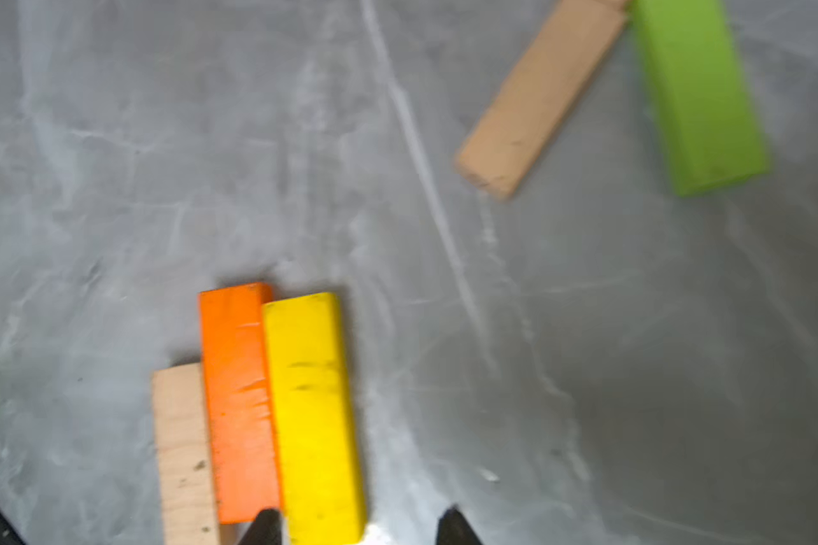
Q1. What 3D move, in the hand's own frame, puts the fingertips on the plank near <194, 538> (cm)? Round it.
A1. Left by 7 centimeters / down by 8 centimeters / forward by 5 centimeters

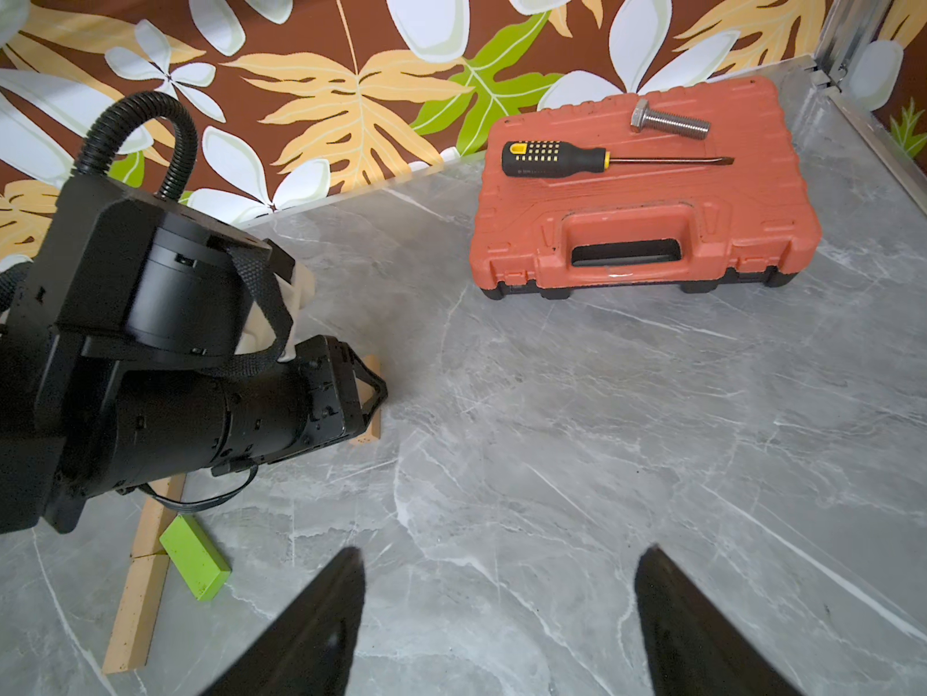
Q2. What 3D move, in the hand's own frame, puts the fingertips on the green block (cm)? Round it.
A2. Left by 24 centimeters / down by 21 centimeters / forward by 15 centimeters

